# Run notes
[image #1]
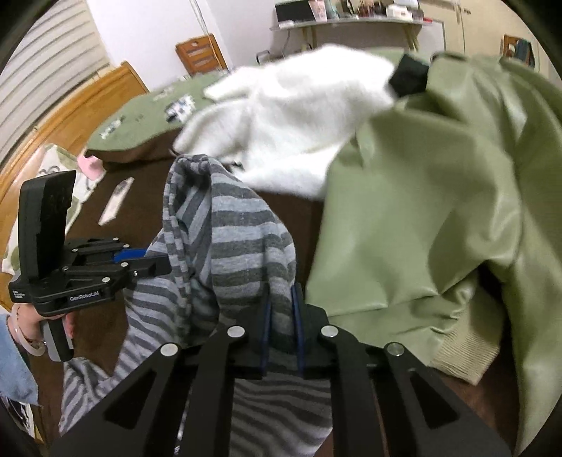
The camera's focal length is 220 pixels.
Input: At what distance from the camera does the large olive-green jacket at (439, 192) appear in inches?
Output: roughly 6.0 inches
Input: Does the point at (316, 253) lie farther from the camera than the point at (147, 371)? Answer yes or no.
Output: yes
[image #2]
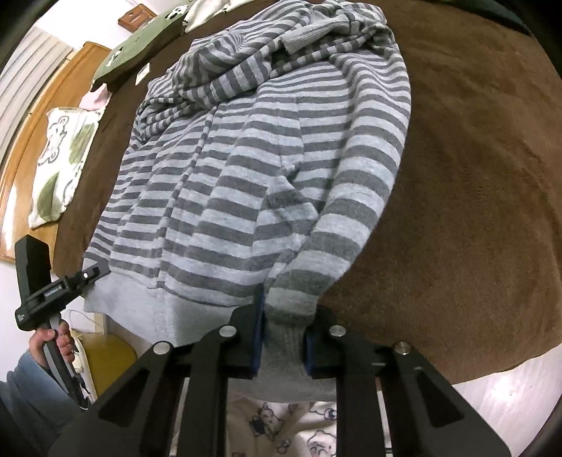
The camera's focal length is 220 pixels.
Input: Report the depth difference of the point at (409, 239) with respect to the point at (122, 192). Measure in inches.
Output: roughly -5.8 inches
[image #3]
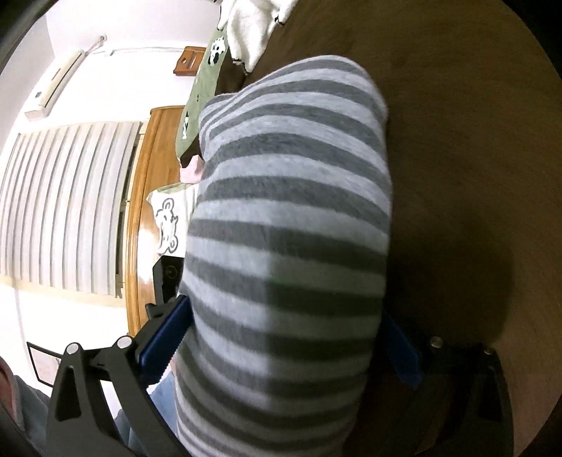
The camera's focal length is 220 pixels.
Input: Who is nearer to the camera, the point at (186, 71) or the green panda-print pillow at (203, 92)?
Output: the green panda-print pillow at (203, 92)
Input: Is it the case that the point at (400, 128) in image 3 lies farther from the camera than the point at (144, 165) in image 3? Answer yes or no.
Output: no
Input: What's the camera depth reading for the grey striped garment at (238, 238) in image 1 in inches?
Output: roughly 4.6 inches
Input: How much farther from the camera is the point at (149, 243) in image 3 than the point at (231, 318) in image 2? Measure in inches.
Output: 36.2 inches
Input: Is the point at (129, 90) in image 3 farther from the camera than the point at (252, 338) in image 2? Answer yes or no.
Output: yes
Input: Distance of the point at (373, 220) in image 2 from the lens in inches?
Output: roughly 4.2 inches
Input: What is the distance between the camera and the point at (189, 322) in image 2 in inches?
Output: roughly 5.4 inches
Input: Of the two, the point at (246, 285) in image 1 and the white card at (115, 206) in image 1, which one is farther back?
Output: the white card at (115, 206) in image 1
